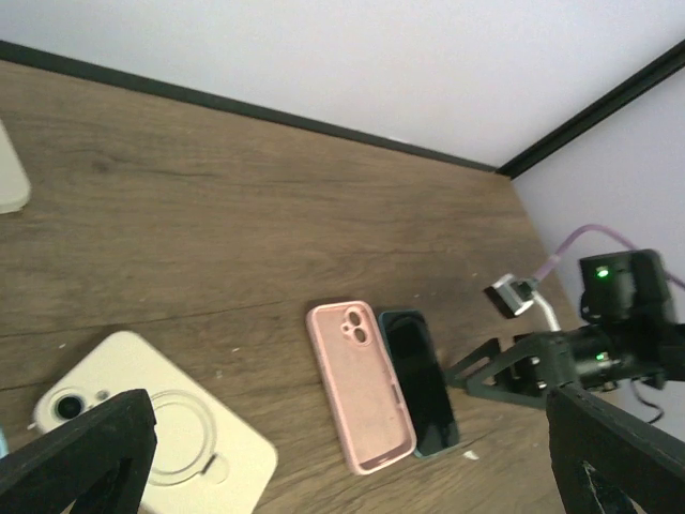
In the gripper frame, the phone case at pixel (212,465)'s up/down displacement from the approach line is 17 cm down.
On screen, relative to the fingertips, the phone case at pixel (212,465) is lower.
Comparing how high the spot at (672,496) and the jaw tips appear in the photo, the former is lower.
